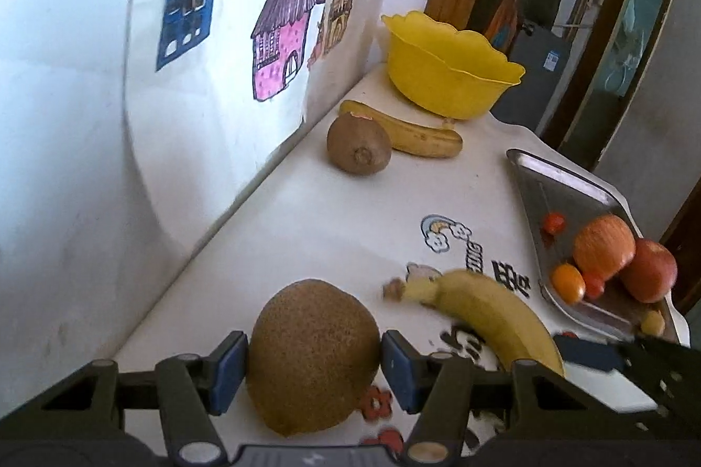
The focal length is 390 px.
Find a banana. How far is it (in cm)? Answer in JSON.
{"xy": [495, 313], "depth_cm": 20.6}
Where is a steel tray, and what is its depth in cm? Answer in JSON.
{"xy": [547, 186], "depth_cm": 42.3}
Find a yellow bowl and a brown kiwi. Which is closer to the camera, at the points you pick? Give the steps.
Yellow bowl: pixel (448, 70), depth ≈ 41.6 cm
Brown kiwi: pixel (315, 344), depth ≈ 12.3 cm
Comparison: 12.3 < 41.6
Closer: brown kiwi
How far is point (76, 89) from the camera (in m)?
0.088
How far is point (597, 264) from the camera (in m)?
0.281
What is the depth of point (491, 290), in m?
0.213
